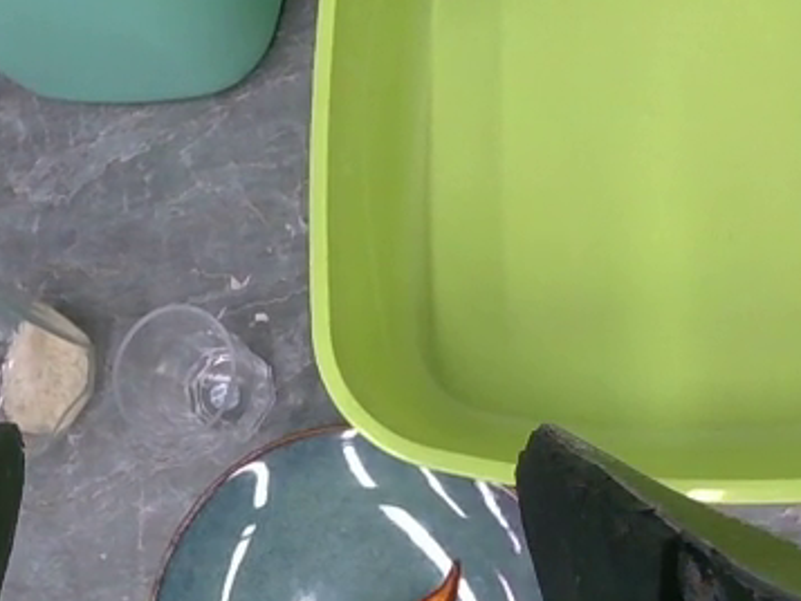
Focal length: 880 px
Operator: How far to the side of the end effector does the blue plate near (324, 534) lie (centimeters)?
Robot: 2.6 centimeters right, approximately.
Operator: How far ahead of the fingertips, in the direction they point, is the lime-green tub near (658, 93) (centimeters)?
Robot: Approximately 27.2 centimeters.
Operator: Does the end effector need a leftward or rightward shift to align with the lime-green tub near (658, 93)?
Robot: It's right for the lime-green tub near (658, 93).
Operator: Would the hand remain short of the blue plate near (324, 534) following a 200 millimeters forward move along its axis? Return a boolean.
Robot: false
